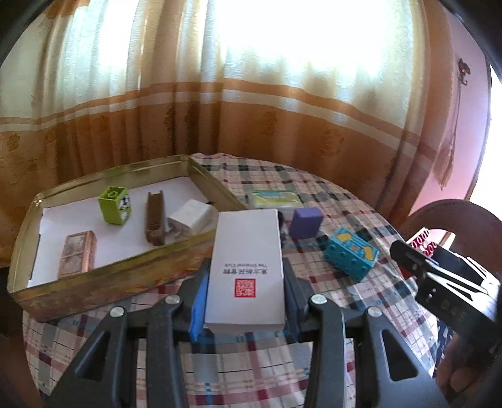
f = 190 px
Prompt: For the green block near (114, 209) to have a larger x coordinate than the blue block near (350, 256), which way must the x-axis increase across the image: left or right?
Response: left

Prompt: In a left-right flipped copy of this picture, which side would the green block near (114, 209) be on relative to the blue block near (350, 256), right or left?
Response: right

